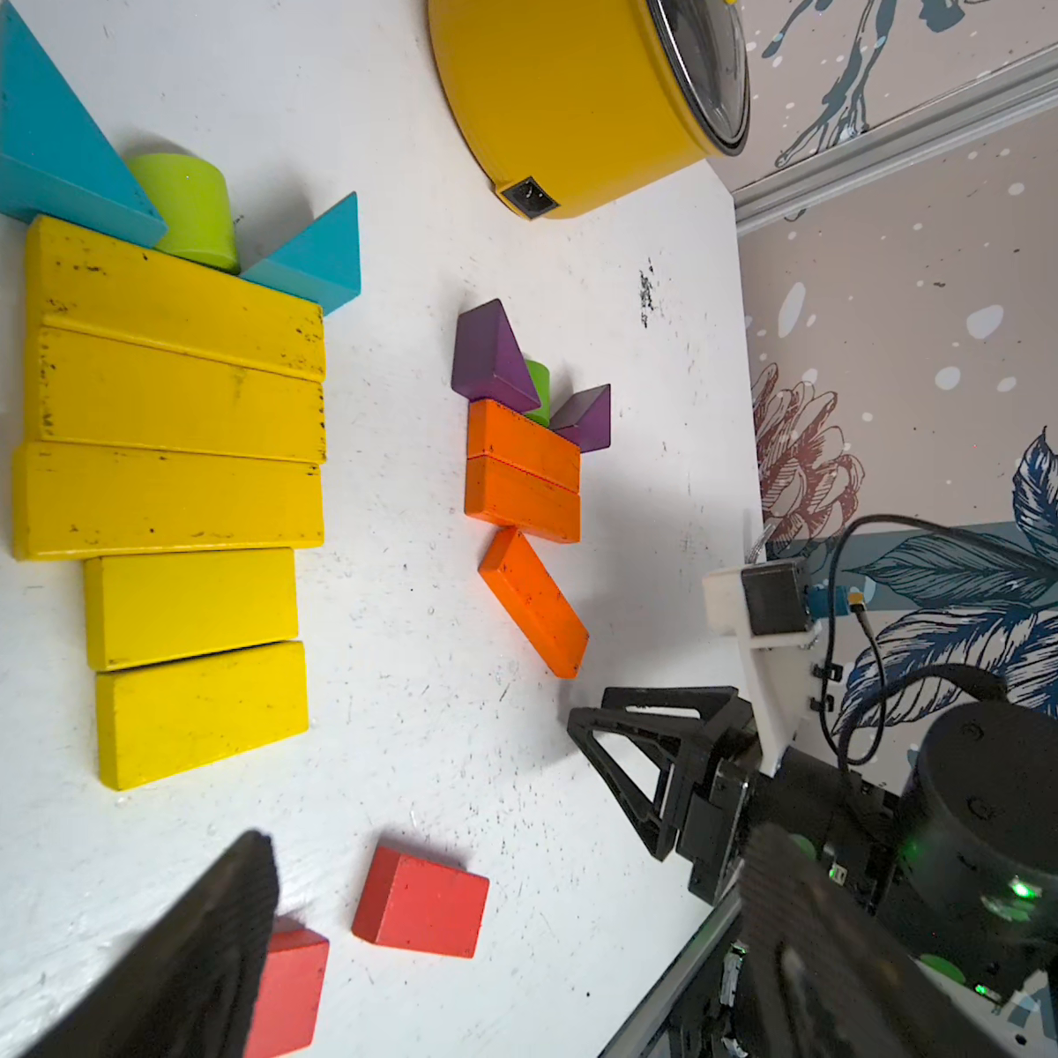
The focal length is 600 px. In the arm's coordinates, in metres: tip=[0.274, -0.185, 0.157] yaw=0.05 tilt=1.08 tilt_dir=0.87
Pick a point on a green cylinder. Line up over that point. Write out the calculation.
Green cylinder: pixel (186, 209)
Going straight down, the gripper lands at: (158, 771)
Error right in the image: about -0.015 m (measured parallel to the ground, though from here the point appears right of the landing spot)
Error up in the image: about 0.164 m
Image right, in the arm's axes = (cos(yaw), sin(yaw)) = (cos(0.05), sin(0.05)) = (0.999, 0.050)
Image up, in the arm's axes = (-sin(yaw), cos(yaw)) = (-0.050, 0.999)
Move = error right * image right + error up * image up = -0.015 * (0.999, 0.050) + 0.164 * (-0.050, 0.999) = (-0.023, 0.163) m
Target = tip + move = (0.274, -0.185) + (-0.023, 0.163) = (0.251, -0.022) m
Distance to move = sqrt((-0.023)^2 + 0.163^2) = 0.165 m
Already lined up (within 0.02 m)? 0.165 >= 0.02, so no
